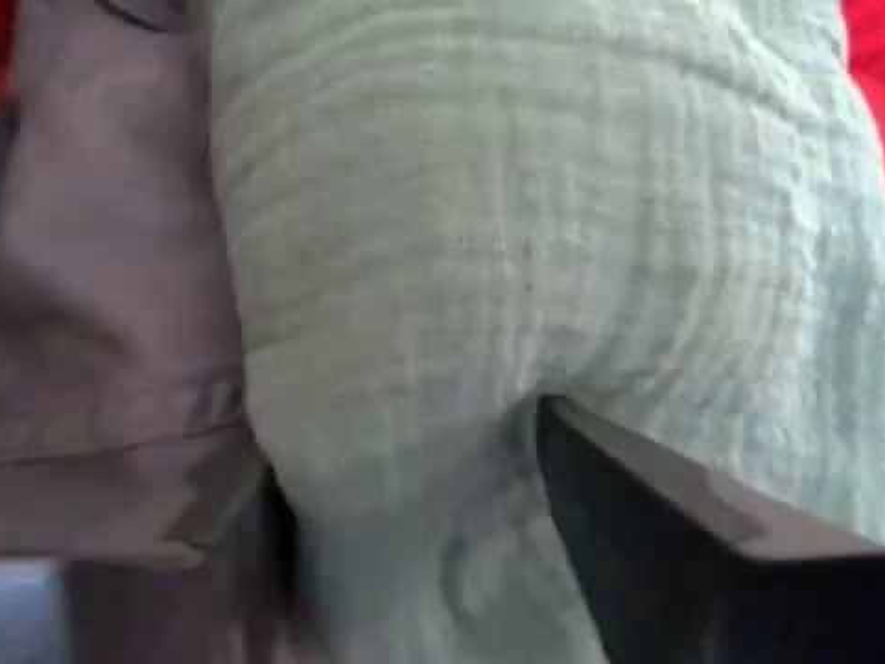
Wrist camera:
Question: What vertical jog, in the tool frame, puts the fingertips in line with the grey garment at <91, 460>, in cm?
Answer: 0.6 centimetres down

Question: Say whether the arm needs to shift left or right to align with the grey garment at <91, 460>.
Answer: left

